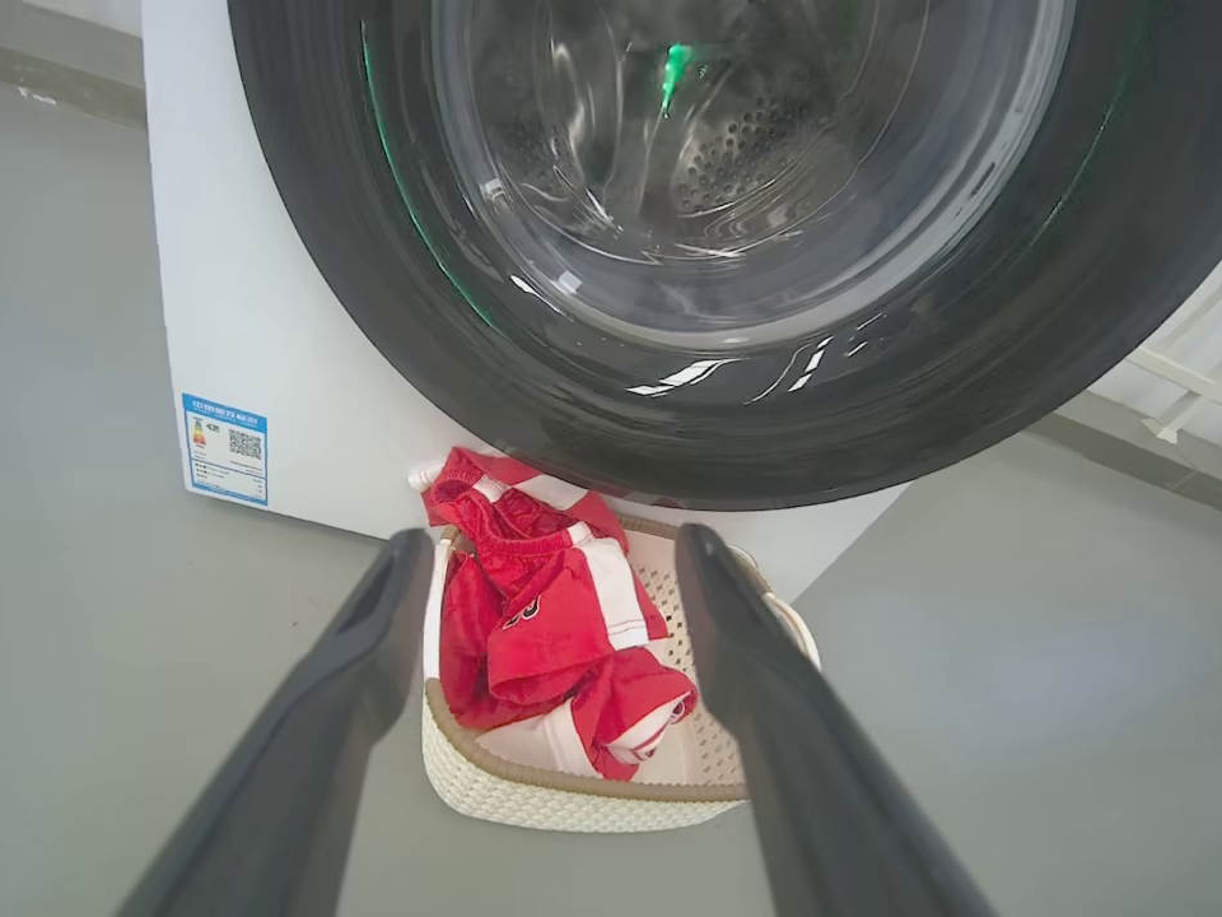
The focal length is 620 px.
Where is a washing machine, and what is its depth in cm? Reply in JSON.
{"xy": [708, 250], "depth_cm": 40.1}
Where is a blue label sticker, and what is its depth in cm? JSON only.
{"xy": [227, 431], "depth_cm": 50.7}
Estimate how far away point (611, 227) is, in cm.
39.9
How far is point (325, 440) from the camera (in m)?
0.506
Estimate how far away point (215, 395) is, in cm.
48.3
